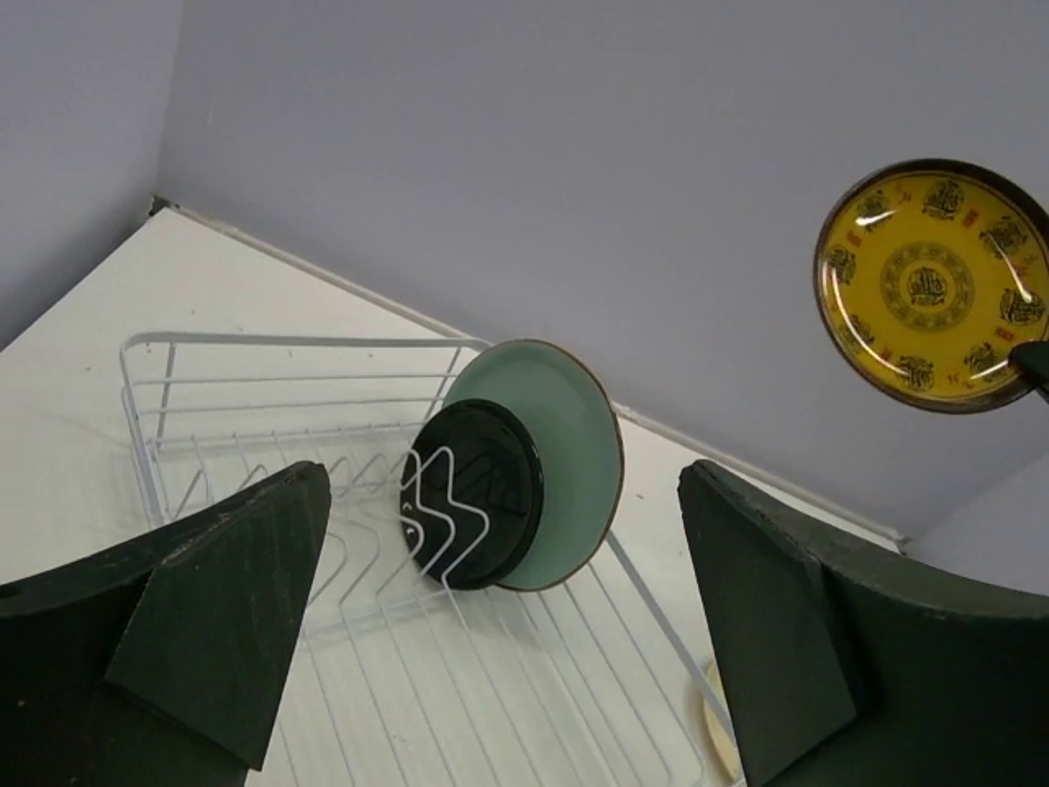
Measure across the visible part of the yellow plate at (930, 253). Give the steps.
Real size ≈ 14.5 cm
Endpoints: (931, 159), (931, 409)
Size in the image = 409 - 159 = 250 px
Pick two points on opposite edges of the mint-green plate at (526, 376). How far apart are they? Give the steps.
Real size ≈ 18.5 cm
Endpoints: (509, 341), (579, 568)
Size in the image = sqrt((579 - 509)^2 + (568 - 341)^2) = 238 px
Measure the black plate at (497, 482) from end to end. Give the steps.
Real size ≈ 14.5 cm
Endpoints: (471, 400), (471, 589)
Size in the image = 589 - 400 = 189 px
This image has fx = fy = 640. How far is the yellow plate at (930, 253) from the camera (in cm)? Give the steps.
Distance from the camera = focal length * real size / size in the image = 640 * 14.5 / 250 = 37.1 cm
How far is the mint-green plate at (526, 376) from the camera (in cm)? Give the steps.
Distance from the camera = focal length * real size / size in the image = 640 * 18.5 / 238 = 49.7 cm
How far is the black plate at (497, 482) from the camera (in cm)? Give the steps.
Distance from the camera = focal length * real size / size in the image = 640 * 14.5 / 189 = 49.1 cm
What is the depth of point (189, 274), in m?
0.624
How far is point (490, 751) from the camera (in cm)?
45.0
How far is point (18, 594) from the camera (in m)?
0.075
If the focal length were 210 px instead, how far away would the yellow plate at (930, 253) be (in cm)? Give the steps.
Distance from the camera = focal length * real size / size in the image = 210 * 14.5 / 250 = 12.2 cm
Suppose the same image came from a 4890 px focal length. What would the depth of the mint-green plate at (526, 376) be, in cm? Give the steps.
Distance from the camera = focal length * real size / size in the image = 4890 * 18.5 / 238 = 380.1 cm
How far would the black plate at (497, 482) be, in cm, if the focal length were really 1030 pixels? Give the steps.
Distance from the camera = focal length * real size / size in the image = 1030 * 14.5 / 189 = 79.0 cm
